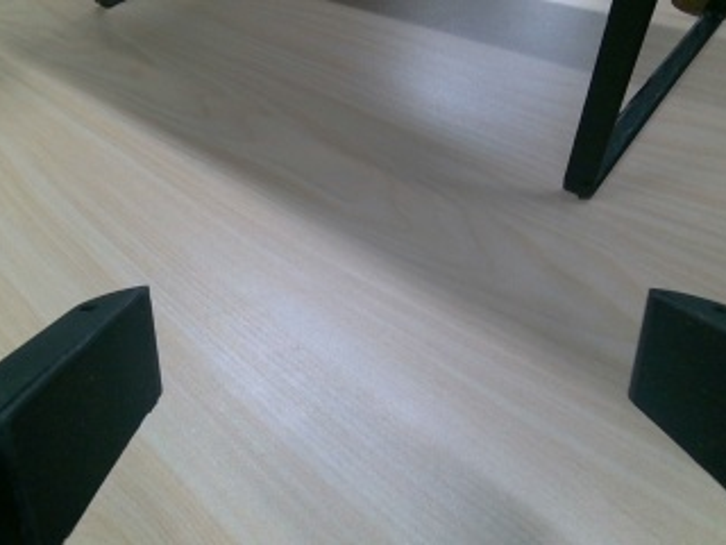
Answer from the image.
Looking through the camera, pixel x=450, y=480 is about 0.160 metres away.
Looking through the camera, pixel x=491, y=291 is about 0.212 metres away.
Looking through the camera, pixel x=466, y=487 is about 0.159 metres away.
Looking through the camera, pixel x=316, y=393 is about 0.180 metres away.
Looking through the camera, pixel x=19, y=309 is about 0.204 metres away.
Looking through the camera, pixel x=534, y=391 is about 0.181 metres away.
